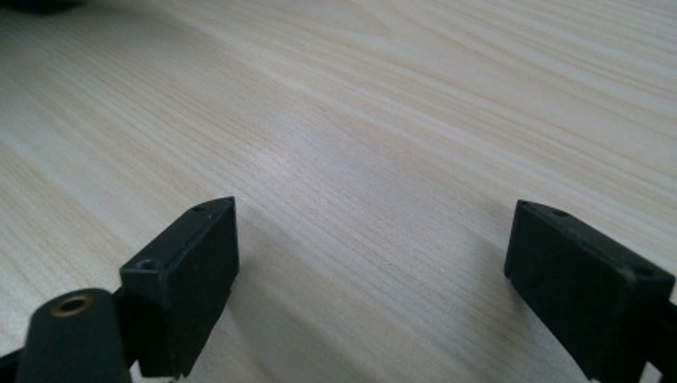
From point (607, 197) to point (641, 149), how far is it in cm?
2.7

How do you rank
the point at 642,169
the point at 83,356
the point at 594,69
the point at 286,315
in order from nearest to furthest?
the point at 83,356
the point at 286,315
the point at 642,169
the point at 594,69

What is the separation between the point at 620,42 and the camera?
0.154m

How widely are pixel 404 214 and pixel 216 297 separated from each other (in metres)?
0.064

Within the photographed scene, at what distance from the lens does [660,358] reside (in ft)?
0.187

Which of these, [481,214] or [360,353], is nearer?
[360,353]

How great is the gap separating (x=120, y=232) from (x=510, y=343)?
12.1cm

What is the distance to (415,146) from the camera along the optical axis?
127 mm

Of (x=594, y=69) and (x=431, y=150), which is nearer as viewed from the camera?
(x=431, y=150)

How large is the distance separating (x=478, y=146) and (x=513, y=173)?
0.015 meters

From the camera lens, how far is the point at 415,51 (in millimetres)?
151

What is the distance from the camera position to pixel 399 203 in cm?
11.5

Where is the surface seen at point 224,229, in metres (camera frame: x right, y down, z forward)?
(-0.025, 0.008, 0.077)

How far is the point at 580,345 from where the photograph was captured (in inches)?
2.61

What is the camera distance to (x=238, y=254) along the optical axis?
0.345ft

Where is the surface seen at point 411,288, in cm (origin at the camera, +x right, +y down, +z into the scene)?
(2.1, 2.8, 10.2)

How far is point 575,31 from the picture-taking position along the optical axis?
6.20 inches
